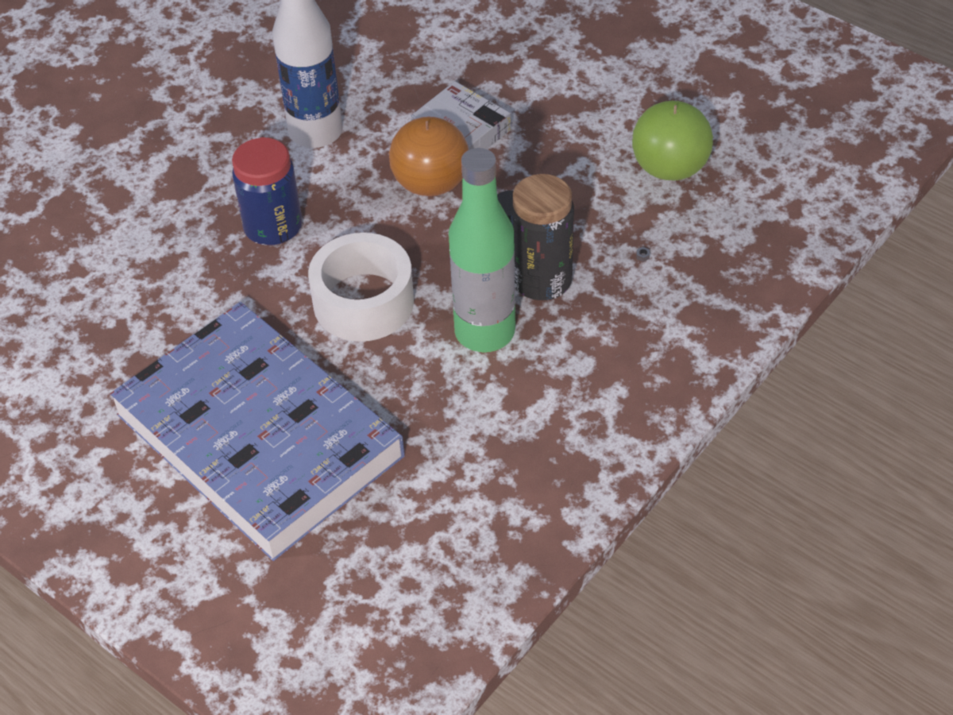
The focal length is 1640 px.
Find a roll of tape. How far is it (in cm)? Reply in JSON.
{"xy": [358, 261], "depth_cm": 164.8}
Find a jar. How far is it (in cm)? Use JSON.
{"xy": [266, 191], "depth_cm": 162.4}
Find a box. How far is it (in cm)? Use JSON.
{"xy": [468, 115], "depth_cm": 176.7}
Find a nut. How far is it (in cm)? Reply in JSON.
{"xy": [642, 251], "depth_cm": 166.7}
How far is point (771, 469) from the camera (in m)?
2.57
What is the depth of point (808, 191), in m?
1.72
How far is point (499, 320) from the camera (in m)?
1.56
